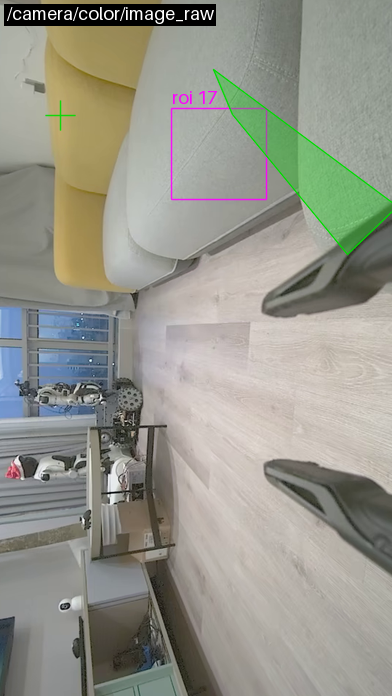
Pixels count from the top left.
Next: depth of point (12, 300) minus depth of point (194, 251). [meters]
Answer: Approx. 1.78 meters
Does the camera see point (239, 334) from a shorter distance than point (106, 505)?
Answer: Yep
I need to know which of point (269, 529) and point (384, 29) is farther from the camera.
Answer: Point (269, 529)
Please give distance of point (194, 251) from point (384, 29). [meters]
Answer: Approx. 1.18 meters
